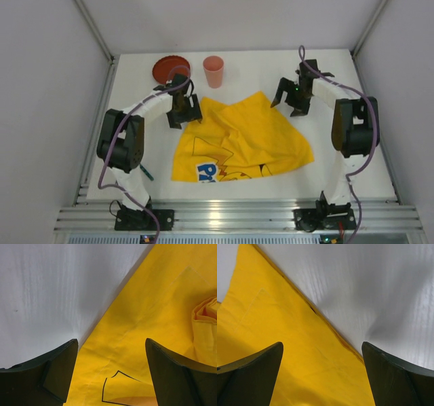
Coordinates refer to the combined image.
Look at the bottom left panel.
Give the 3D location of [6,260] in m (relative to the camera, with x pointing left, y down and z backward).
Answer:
(0.086, -0.054, -0.108)

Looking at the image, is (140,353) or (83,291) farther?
(140,353)

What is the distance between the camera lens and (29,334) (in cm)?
15.0

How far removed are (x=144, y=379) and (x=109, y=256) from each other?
0.199 metres

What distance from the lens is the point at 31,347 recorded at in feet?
0.523

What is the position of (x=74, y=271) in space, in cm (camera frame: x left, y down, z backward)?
(3.3, -5.0, -12.0)

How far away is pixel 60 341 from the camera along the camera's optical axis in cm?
16.2

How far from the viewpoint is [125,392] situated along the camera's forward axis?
0.801 feet

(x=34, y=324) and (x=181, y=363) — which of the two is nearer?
(x=181, y=363)

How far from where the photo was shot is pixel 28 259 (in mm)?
111

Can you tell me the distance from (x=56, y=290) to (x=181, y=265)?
0.126 m

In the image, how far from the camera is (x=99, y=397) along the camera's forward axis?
0.789 ft

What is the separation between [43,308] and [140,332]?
0.116 m

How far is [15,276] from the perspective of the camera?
116mm

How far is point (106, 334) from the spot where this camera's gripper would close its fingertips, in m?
0.018

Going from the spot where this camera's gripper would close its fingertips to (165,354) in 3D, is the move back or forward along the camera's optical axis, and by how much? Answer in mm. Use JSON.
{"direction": "back", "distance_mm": 54}

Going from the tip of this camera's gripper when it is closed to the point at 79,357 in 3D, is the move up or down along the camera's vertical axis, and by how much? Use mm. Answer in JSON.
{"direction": "down", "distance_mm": 24}

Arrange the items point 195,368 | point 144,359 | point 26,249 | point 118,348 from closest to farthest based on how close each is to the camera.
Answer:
point 195,368, point 26,249, point 118,348, point 144,359

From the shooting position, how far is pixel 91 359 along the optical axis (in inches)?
7.21

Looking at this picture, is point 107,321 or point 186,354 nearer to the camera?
point 107,321

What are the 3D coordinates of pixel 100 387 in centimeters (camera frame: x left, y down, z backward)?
(1.7, 10.8, -22.5)

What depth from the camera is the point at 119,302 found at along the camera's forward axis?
0.144 meters

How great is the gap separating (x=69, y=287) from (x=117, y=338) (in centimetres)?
8.4

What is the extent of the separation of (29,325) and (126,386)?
18.4 centimetres

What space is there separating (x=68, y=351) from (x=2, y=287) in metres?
0.084

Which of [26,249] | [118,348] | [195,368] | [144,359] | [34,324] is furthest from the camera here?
[144,359]

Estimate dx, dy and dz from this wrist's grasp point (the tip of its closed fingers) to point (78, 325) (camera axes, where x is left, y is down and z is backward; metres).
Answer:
(0.038, -0.019, -0.004)
